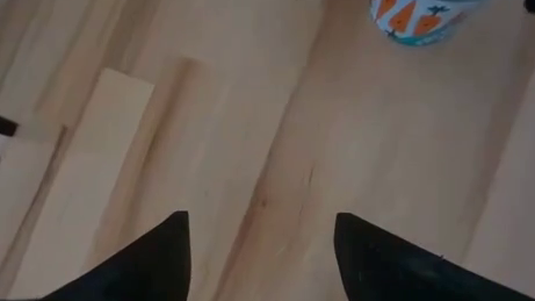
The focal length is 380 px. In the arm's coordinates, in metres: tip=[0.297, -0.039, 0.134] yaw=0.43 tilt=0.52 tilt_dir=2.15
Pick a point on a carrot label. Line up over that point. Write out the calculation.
Carrot label: at (416, 19)
Going straight down, the gripper lands at: (269, 231)
Error right in the image ~ 0.087 m
Error up in the image ~ 0.121 m
Image right, in the arm's axes = (cos(yaw), sin(yaw)) = (cos(0.43), sin(0.43)) = (0.909, 0.417)
Image up, in the arm's axes = (-sin(yaw), cos(yaw)) = (-0.417, 0.909)
Move = error right * image right + error up * image up = 0.087 * (0.909, 0.417) + 0.121 * (-0.417, 0.909) = (0.029, 0.146) m
Target = tip + move = (0.297, -0.039) + (0.029, 0.146) = (0.326, 0.107) m
Length of the move = sqrt(0.029**2 + 0.146**2) = 0.149 m
Lined up to begin with (within 0.02 m)? 0.149 >= 0.02, so no
